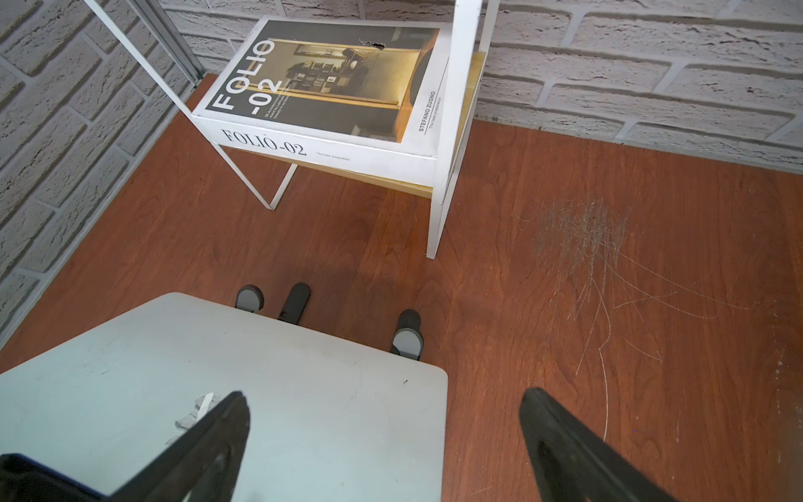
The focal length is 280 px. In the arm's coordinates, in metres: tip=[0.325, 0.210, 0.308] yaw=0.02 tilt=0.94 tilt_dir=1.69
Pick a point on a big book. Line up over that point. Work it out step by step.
Big book: pixel (327, 93)
Spot straight below the gripper: (412, 403)
Error right in the image ≈ -0.081 m
Error up in the image ≈ 0.279 m
Image right, in the arm's axes = (cos(yaw), sin(yaw)) = (cos(0.02), sin(0.02)) = (1.000, 0.020)
Image up, in the arm's axes = (-sin(yaw), cos(yaw)) = (-0.020, 1.000)
Move = error right × image right + error up × image up = -0.081 × (1.000, 0.020) + 0.279 × (-0.020, 1.000) = (-0.087, 0.277) m
Goal = tip + move = (0.325, 0.210) + (-0.087, 0.277) = (0.238, 0.487) m
Length of the move = √((-0.087)² + 0.277²) = 0.290 m
Lined up before the move (within 0.02 m)? 0.290 ≥ 0.02, so no
